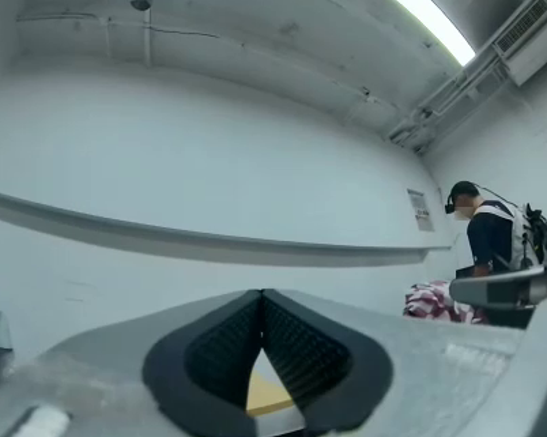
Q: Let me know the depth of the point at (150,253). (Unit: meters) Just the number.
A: 1.20
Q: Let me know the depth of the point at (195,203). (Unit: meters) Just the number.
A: 1.27
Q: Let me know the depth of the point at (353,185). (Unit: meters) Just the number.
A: 1.95
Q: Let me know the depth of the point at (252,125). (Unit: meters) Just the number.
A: 1.70
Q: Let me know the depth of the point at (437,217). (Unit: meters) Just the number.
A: 2.50
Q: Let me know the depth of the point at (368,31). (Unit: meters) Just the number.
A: 1.46
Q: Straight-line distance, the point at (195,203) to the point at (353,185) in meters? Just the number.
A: 1.48
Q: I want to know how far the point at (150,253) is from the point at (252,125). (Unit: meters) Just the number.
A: 1.33
